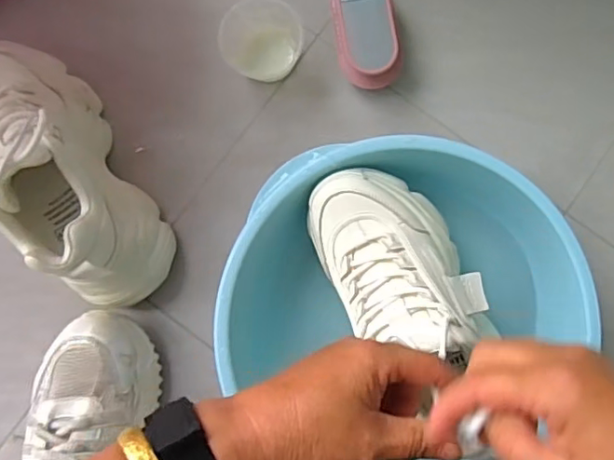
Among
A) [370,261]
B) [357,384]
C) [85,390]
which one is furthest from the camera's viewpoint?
[85,390]

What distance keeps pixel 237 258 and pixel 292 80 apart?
0.651 feet

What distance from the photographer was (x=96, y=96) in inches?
21.73

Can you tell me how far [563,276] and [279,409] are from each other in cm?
27.9

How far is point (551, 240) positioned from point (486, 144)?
5.40 inches

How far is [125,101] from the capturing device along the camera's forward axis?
558 millimetres

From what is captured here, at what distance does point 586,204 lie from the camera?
524 mm

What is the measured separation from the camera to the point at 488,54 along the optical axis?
54.4 centimetres

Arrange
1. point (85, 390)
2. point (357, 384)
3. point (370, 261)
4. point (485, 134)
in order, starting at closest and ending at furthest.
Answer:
1. point (357, 384)
2. point (370, 261)
3. point (85, 390)
4. point (485, 134)

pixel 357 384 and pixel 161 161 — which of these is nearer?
pixel 357 384

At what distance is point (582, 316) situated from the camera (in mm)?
434

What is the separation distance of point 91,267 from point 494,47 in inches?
16.62

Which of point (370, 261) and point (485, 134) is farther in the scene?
point (485, 134)

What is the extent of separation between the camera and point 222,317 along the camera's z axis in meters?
0.457

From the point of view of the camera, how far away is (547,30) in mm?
535

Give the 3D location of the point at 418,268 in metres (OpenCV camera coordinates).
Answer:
(0.086, 0.027, 0.421)

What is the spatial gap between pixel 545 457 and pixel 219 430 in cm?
14.6

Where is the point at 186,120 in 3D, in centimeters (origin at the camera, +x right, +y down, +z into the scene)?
(-11.5, -11.0, 55.7)

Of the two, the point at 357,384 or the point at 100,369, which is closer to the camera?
the point at 357,384

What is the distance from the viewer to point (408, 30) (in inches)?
21.40

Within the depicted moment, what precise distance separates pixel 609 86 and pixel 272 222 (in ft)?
1.190

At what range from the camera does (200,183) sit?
21.70 inches

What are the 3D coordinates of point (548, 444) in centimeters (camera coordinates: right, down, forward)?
(10.5, 9.2, 24.4)
